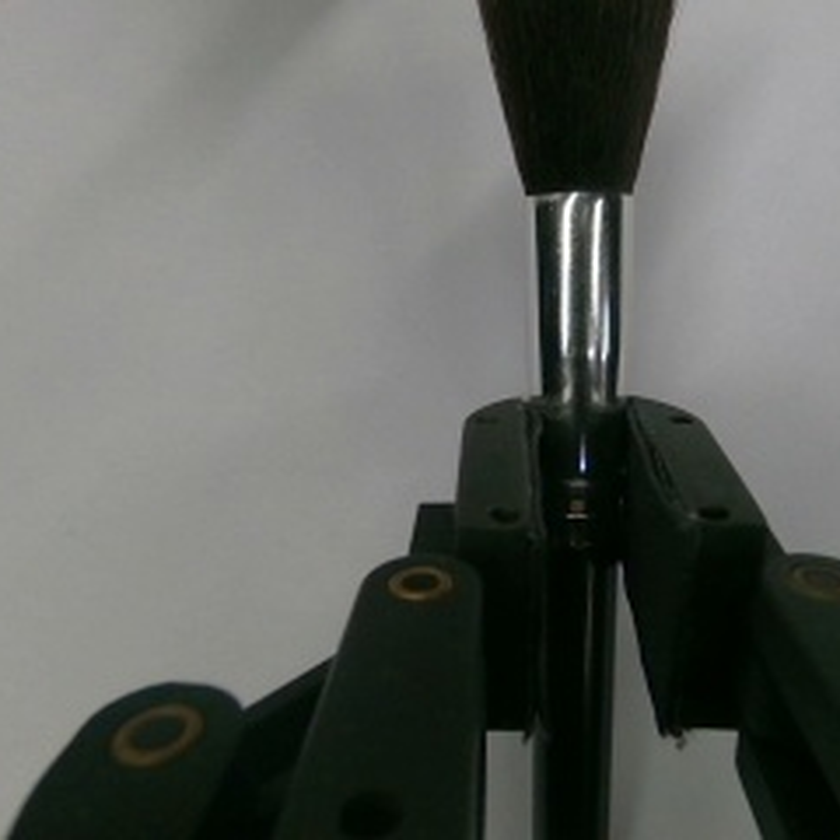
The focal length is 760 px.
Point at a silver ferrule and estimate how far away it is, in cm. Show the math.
Location: (579, 218)
Endpoints: (581, 194), (581, 414)
Size in pixels = 414 - 194 = 220 px
Real size ~ 2.4 cm
Distance from the camera = focal length * real size / size in pixels = 760 * 2.4 / 220 = 8.3 cm
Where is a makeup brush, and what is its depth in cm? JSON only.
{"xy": [575, 47], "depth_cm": 8.0}
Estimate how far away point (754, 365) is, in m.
0.13
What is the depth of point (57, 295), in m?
0.14
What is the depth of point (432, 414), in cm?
13.1
